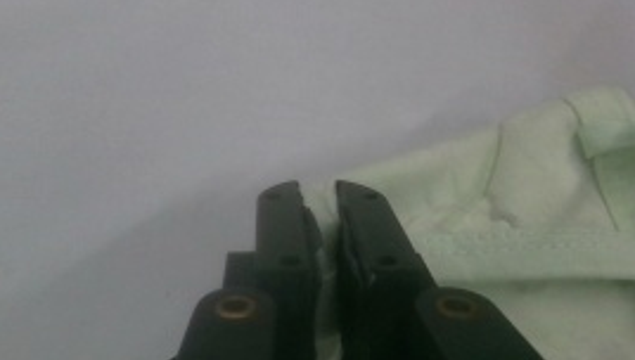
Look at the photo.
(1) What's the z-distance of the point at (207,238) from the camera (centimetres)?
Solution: 11.1 centimetres
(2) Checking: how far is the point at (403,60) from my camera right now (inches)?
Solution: 6.3 inches
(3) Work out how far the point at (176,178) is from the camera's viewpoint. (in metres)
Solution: 0.115 metres
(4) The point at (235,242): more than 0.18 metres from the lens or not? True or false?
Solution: false
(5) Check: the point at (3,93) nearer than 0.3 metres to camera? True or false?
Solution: true
